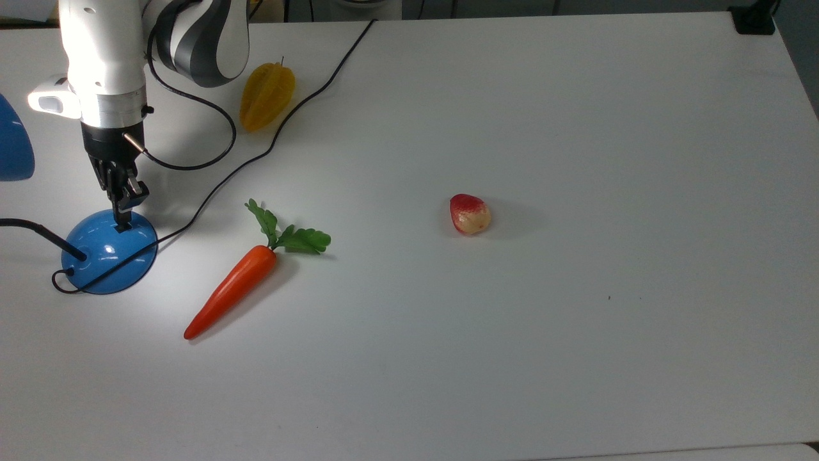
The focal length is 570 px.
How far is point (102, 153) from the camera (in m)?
0.74
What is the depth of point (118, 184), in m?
0.79
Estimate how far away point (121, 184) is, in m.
0.79
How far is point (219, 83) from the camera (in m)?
0.74
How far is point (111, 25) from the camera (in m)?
0.64
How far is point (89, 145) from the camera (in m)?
0.74
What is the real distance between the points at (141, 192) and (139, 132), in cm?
8.3
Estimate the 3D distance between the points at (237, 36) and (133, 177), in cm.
24.3
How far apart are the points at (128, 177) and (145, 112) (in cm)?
9.4
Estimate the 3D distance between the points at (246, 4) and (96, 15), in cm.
17.5
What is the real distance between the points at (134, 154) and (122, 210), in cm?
10.9
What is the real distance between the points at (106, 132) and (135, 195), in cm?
9.1
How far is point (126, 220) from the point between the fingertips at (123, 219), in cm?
1.5
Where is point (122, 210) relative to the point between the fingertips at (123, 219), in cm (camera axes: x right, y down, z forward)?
1.3, -1.3, -2.7
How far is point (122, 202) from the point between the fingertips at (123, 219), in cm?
6.8
